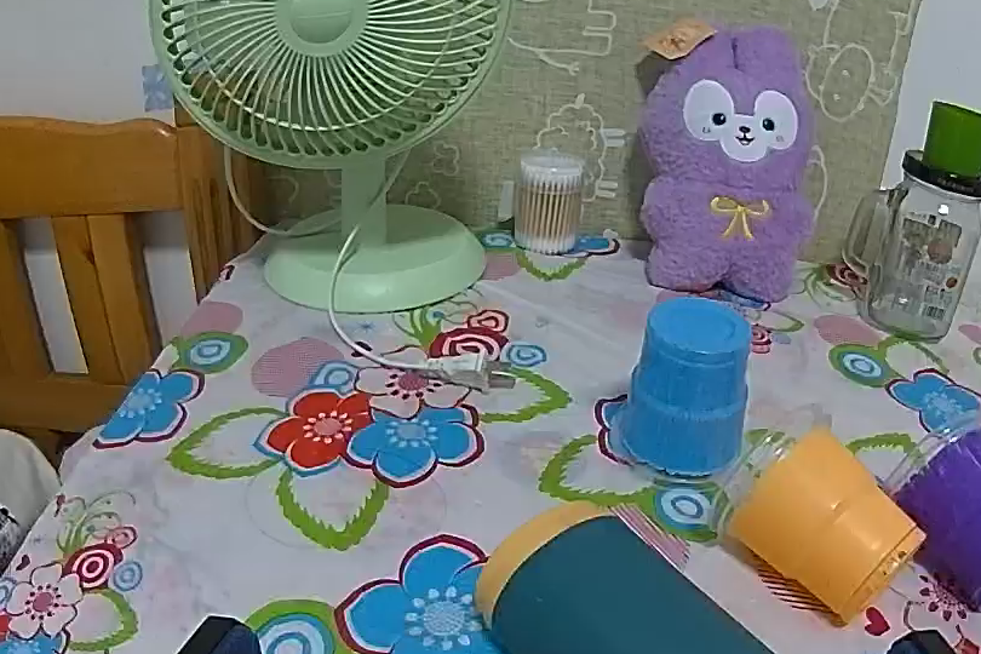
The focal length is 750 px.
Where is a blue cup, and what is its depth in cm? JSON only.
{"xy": [681, 390], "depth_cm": 35.9}
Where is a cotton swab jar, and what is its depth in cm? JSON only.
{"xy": [546, 202], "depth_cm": 59.5}
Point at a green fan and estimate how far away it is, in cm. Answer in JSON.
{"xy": [330, 49], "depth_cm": 36.6}
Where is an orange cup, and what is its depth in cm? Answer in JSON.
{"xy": [825, 521], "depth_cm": 29.9}
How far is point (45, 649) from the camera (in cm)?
25.2
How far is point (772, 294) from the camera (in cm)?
57.8
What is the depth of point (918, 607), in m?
0.323
